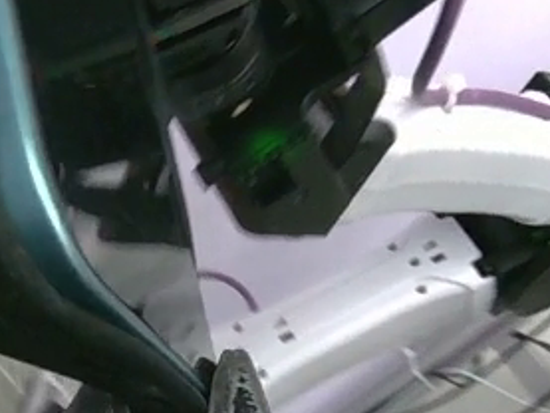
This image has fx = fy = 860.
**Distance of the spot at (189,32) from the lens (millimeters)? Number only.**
203

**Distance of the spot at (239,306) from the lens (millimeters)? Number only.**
826

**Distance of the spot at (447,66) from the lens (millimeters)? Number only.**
792

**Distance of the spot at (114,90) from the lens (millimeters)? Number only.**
211

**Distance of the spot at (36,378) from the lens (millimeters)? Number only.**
663

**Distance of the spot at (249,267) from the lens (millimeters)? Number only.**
809

